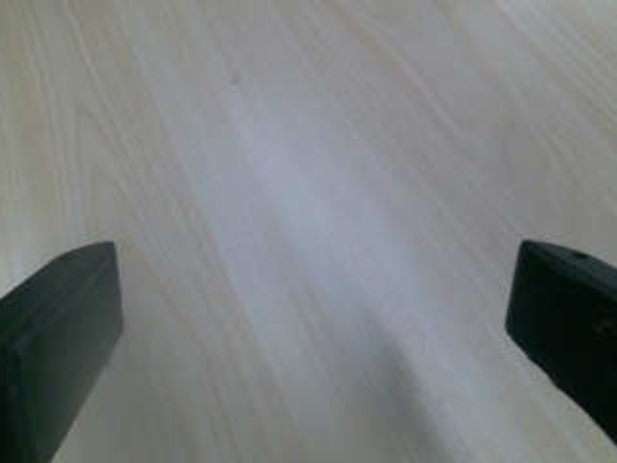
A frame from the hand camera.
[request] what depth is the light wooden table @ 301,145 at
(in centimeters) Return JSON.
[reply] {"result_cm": 19.4}
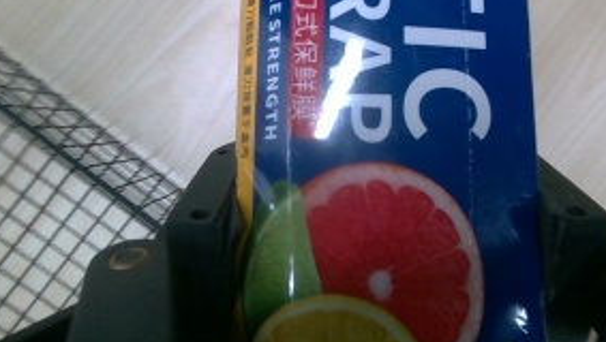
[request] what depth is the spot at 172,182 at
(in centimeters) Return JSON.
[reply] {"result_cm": 25.4}
